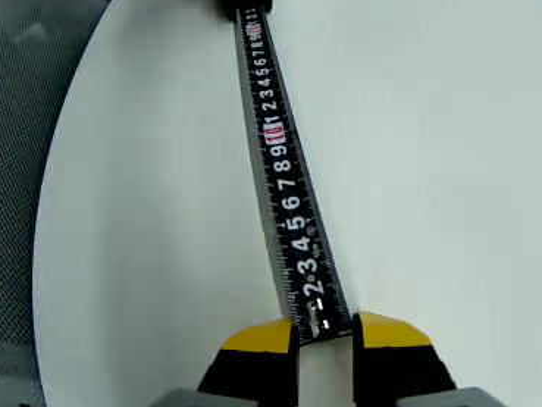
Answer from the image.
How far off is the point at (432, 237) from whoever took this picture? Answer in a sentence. Relative to the camera, the point at (432, 237) sits at a depth of 13.6 cm.
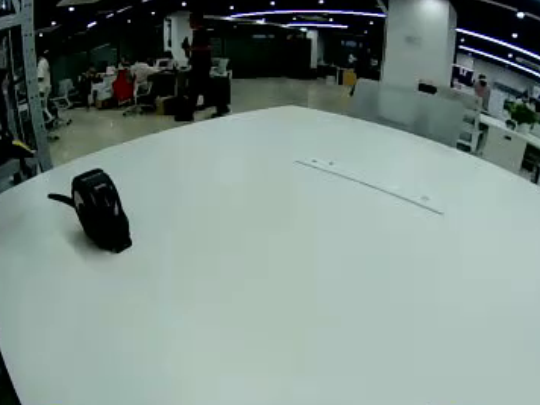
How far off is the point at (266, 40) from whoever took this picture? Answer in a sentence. Relative to the camera, the point at (266, 40) sits at a depth of 608.1 cm.
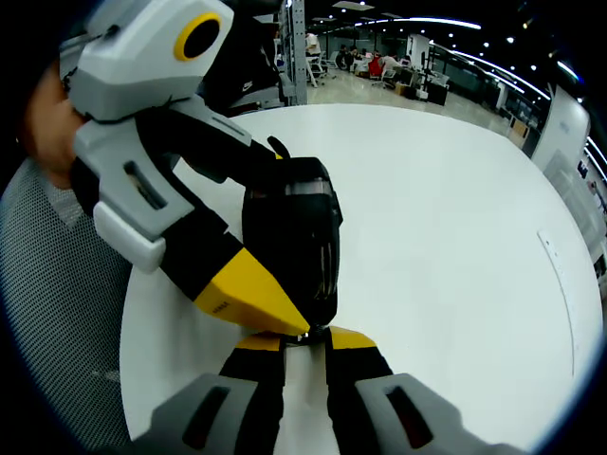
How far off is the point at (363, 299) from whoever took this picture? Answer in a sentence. Relative to the camera, the point at (363, 299) sits at a depth of 13.6 cm.
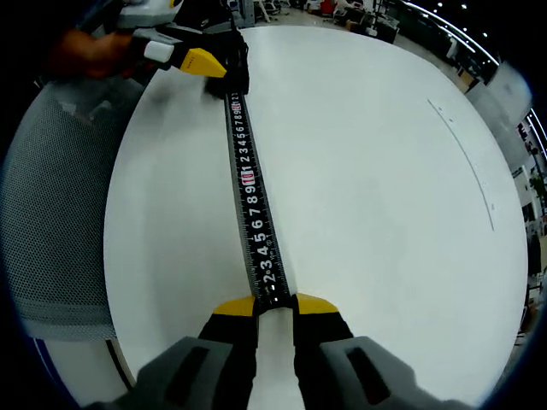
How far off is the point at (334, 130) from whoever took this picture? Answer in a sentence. Relative to the camera, the point at (334, 130) sits at a depth of 17.8 cm.
